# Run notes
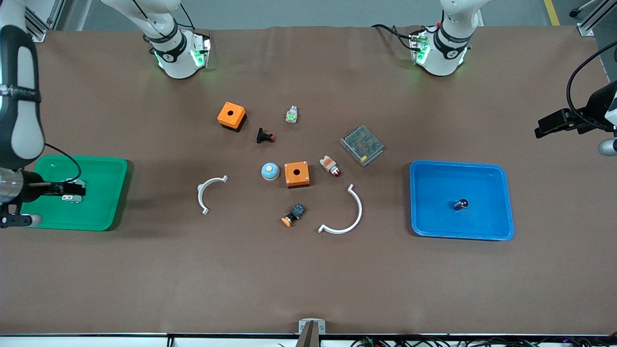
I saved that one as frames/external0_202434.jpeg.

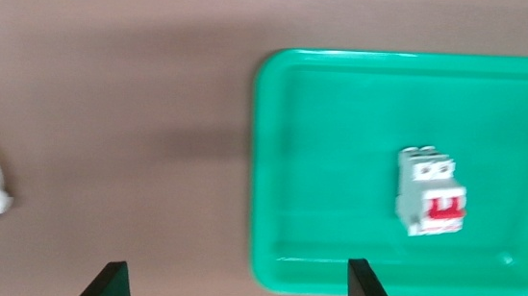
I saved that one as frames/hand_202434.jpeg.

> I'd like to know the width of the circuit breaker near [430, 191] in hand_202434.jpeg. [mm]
66 millimetres.
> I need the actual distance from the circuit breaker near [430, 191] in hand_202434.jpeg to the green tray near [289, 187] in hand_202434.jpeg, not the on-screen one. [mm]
138 millimetres.
